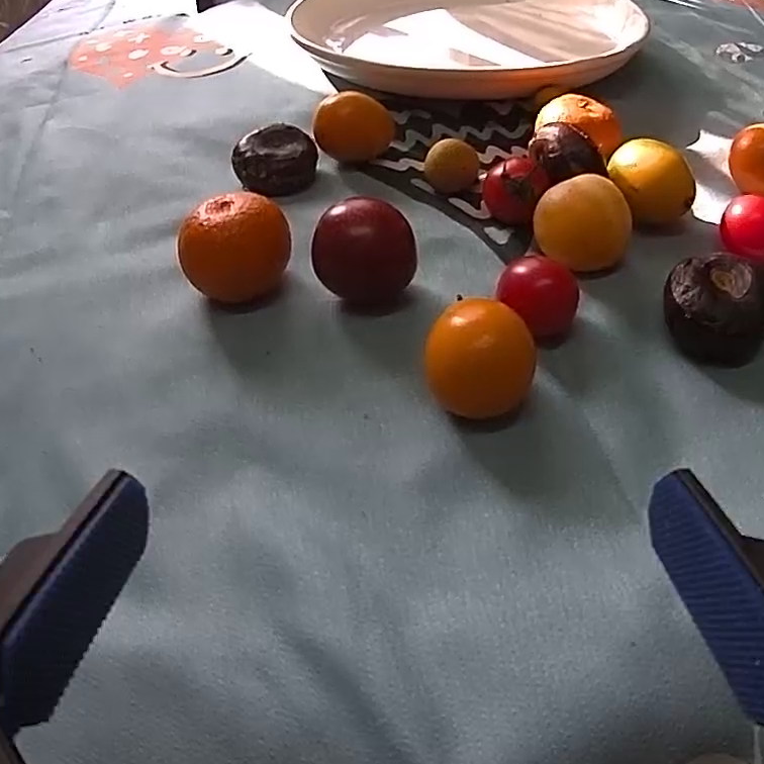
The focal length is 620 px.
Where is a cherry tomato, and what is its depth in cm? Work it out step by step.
Location: (539, 287)
Endpoints: (512, 263), (572, 323)
Size in the image = sqrt((572 - 512)^2 + (323 - 263)^2) = 85 px
Actual size: about 3.0 cm
Depth = focal length * actual size / size in the image = 620 * 3.0 / 85 = 21.9 cm
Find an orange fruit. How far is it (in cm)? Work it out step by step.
Location: (235, 236)
Endpoints: (179, 262), (290, 234)
Size in the image = sqrt((290 - 179)^2 + (262 - 234)^2) = 114 px
Actual size: about 4.4 cm
Depth = focal length * actual size / size in the image = 620 * 4.4 / 114 = 23.9 cm
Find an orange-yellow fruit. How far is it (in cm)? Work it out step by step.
Location: (584, 218)
Endpoints: (565, 181), (600, 270)
Size in the image = sqrt((600 - 565)^2 + (270 - 181)^2) = 96 px
Actual size: about 3.7 cm
Depth = focal length * actual size / size in the image = 620 * 3.7 / 96 = 23.9 cm
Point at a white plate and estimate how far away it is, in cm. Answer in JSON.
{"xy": [426, 26], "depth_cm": 45.1}
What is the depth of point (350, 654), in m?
0.140
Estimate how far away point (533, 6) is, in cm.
47.9
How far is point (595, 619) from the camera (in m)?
0.141
